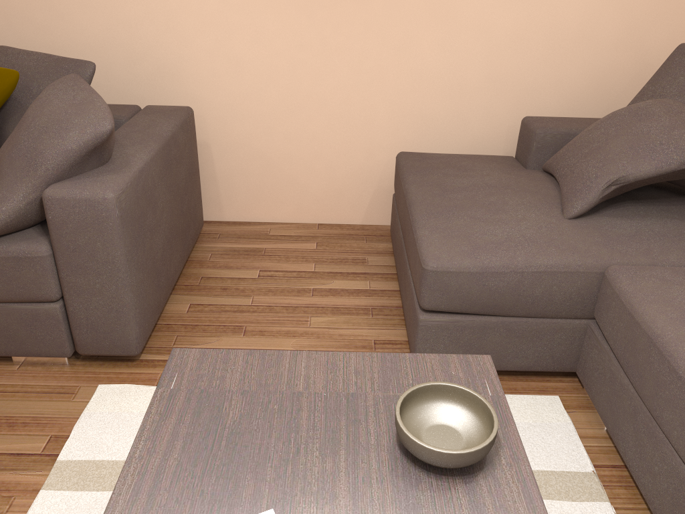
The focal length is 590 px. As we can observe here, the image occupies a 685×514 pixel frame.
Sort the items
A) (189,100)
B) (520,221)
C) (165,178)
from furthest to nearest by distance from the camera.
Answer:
(189,100)
(165,178)
(520,221)

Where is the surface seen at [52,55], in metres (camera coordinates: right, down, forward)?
(-1.30, -0.90, 2.67)

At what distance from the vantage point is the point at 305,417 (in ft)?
4.49

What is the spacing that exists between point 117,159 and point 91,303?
567mm

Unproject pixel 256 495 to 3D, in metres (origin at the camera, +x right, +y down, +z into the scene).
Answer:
(-0.17, 0.47, 1.17)

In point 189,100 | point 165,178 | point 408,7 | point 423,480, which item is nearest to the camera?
point 423,480

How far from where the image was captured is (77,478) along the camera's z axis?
1888 millimetres

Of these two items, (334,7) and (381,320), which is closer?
(381,320)

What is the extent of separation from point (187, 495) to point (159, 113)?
2.22m

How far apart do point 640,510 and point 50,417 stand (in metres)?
2.00

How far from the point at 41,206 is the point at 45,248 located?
0.15 meters

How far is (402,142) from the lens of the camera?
3.42 meters

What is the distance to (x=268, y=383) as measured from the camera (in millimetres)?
1473

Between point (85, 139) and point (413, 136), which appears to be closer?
point (85, 139)

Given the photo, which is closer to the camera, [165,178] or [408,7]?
[165,178]

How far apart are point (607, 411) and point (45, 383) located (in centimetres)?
208

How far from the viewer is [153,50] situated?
125 inches

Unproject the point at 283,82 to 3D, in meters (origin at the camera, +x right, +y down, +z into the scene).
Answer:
(-0.32, -0.96, 3.26)

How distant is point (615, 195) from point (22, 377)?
2465mm

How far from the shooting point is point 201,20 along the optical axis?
3.12 m

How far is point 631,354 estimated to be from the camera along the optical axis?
189cm

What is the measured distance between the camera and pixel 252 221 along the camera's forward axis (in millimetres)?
3655

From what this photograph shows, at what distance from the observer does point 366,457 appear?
1270 mm
